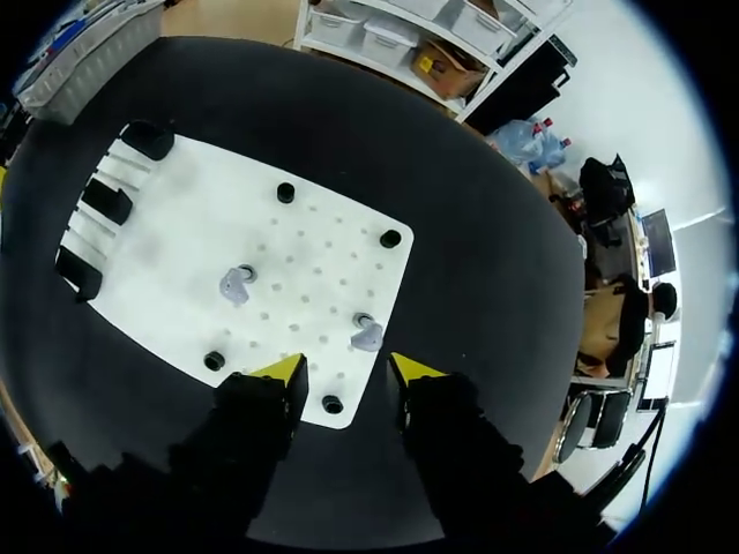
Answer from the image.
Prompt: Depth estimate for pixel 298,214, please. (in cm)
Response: 16.2 centimeters

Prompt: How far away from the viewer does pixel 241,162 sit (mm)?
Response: 156 millimeters

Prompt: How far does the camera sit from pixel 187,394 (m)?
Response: 0.124 meters

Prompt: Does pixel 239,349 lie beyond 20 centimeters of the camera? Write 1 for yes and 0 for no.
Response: 0

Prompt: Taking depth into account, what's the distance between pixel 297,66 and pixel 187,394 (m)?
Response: 0.325 meters

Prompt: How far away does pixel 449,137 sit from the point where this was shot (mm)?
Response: 230 millimeters

